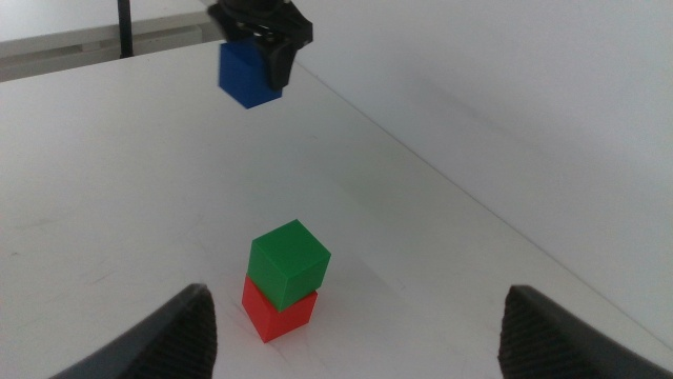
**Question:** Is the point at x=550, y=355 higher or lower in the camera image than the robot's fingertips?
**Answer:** The point at x=550, y=355 is lower in the camera image.

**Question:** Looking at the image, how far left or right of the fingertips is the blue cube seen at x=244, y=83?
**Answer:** Roughly 3.7 inches to the left.

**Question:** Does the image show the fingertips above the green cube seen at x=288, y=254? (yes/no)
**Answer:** No.

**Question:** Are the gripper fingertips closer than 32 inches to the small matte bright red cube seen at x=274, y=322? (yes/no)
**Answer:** Yes

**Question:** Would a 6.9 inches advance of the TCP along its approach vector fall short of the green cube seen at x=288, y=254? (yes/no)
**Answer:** Yes

